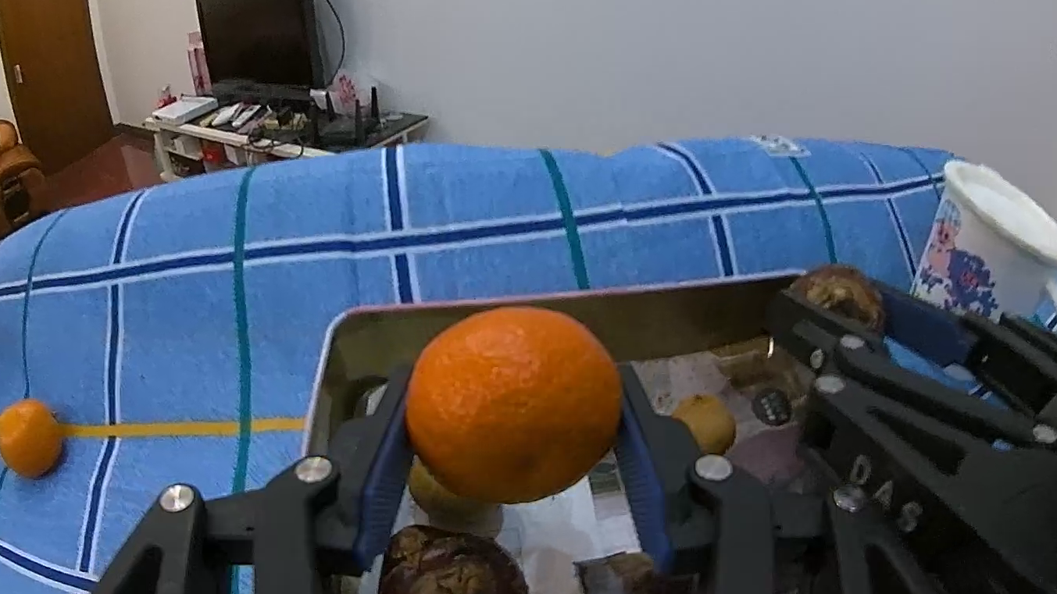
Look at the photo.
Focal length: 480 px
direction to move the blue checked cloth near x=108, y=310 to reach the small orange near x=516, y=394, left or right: right
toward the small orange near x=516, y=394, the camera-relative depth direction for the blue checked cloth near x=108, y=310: closer
